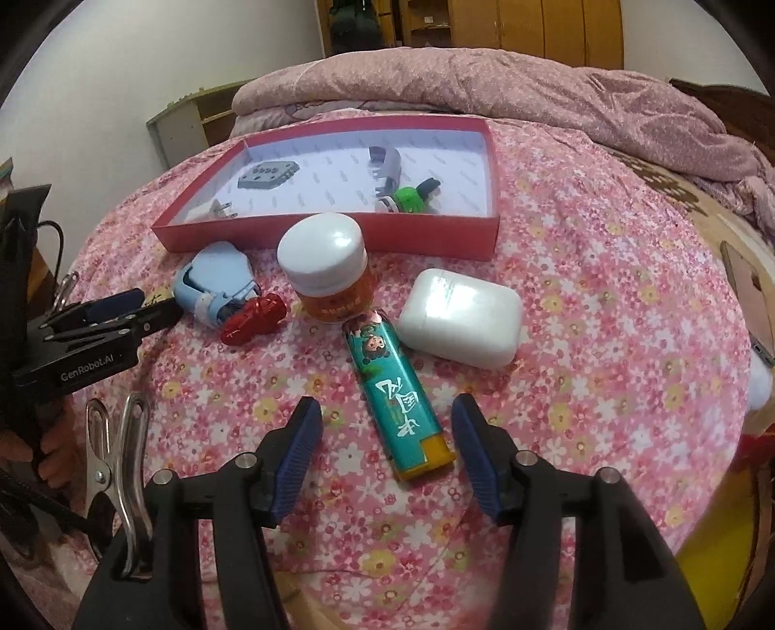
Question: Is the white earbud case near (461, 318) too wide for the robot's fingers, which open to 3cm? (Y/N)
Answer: Y

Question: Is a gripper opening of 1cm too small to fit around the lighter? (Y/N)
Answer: Y

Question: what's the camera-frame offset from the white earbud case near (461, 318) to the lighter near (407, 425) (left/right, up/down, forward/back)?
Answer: left 2.4cm / down 4.2cm / back 1.3cm

